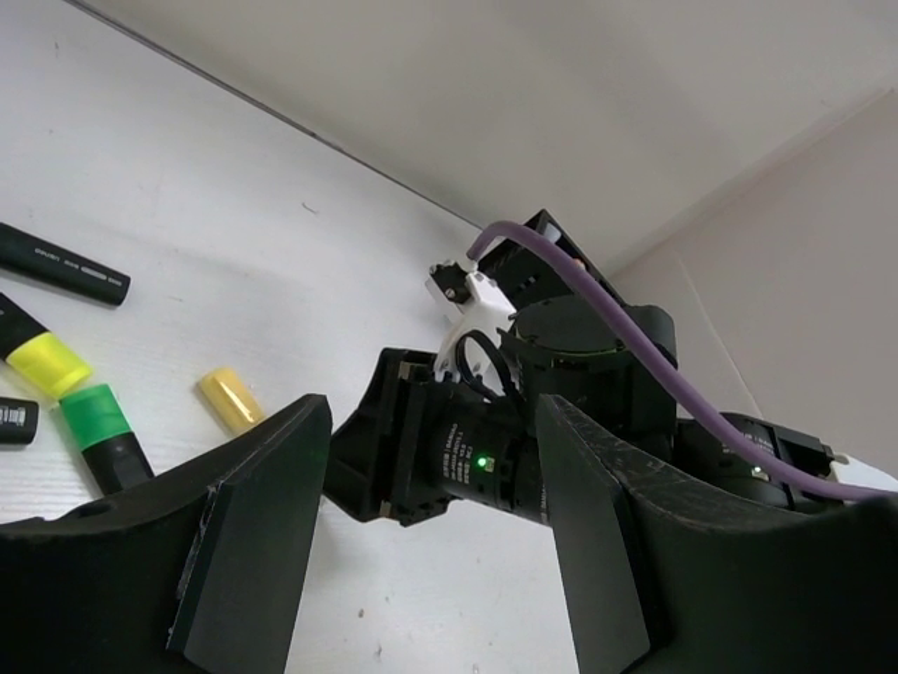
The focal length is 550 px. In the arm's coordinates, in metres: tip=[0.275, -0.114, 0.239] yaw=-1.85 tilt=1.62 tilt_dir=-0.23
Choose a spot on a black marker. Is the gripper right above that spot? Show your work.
Black marker: at (25, 253)
Going straight down, the gripper lands at: (135, 610)
Error right in the picture: about -0.130 m
Error up in the picture: about 0.163 m
Picture right, in the arm's axes = (cos(yaw), sin(yaw)) = (cos(-1.85), sin(-1.85)) = (-0.276, -0.961)
Picture up, in the arm's axes = (-sin(yaw), cos(yaw)) = (0.961, -0.276)
Move = error right * picture right + error up * picture up = -0.130 * (-0.276, -0.961) + 0.163 * (0.961, -0.276) = (0.193, 0.080) m
New position = tip + move = (0.275, -0.114) + (0.193, 0.080) = (0.468, -0.034) m
Distance to move = sqrt(0.193^2 + 0.080^2) = 0.209 m
Lined up (within 0.02 m)? 0.209 >= 0.02, so no
